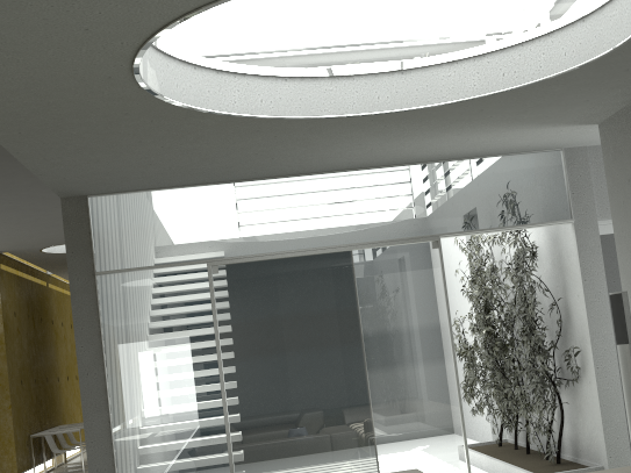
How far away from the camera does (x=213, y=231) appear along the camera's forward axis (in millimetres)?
7877

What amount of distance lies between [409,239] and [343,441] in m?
1.61

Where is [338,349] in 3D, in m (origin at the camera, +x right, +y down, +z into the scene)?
(0.18, 0.85, 7.79)

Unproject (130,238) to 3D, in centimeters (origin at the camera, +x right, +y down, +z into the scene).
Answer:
(-137, 2, 783)

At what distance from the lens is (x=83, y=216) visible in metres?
7.83

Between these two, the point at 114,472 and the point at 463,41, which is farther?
the point at 114,472

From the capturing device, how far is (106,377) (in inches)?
303

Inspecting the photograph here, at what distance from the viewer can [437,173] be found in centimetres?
805

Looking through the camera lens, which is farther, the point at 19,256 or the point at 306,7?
the point at 19,256

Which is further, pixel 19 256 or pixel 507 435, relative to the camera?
pixel 19 256

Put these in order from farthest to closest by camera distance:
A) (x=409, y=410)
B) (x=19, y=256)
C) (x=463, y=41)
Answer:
(x=19, y=256), (x=409, y=410), (x=463, y=41)

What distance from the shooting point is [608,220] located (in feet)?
27.0

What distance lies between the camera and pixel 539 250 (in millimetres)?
9070

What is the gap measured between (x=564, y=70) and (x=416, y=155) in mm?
2191

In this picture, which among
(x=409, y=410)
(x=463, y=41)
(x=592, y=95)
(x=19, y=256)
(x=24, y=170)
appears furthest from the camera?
(x=19, y=256)

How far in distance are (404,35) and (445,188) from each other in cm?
258

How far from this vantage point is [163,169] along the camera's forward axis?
7.17 meters

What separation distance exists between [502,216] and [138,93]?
12.2 ft

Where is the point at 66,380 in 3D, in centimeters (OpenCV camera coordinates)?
(-453, 264, 1924)

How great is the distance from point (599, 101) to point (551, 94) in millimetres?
523

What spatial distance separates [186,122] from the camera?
590 cm

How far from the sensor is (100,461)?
762 cm

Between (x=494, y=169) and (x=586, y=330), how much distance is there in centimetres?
148
